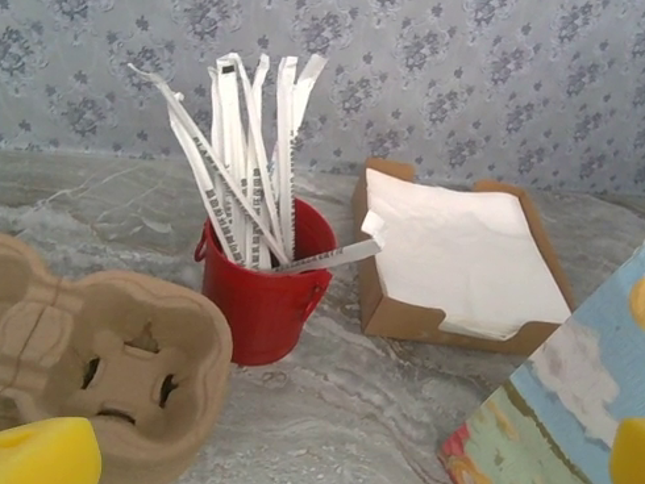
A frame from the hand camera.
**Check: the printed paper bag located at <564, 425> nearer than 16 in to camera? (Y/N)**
Y

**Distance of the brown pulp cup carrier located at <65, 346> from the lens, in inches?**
Looks like 11.2 in.

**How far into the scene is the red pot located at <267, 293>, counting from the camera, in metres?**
Estimated at 0.370 m.

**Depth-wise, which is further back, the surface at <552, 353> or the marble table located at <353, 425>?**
The marble table located at <353, 425> is more distant.

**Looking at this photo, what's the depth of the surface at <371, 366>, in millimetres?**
It's about 465 mm away.

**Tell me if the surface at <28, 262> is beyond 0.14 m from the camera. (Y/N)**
Y

